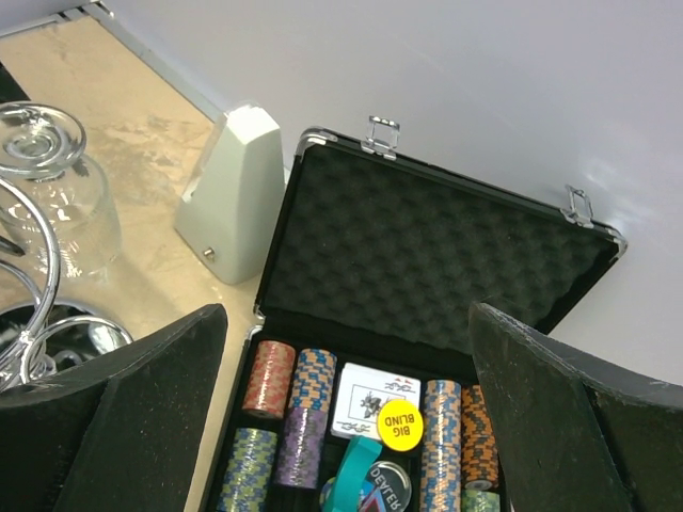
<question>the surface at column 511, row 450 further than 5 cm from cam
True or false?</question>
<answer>True</answer>
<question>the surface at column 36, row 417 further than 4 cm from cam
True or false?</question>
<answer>True</answer>
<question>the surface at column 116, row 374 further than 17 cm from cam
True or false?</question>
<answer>False</answer>
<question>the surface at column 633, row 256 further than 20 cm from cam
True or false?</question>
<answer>True</answer>
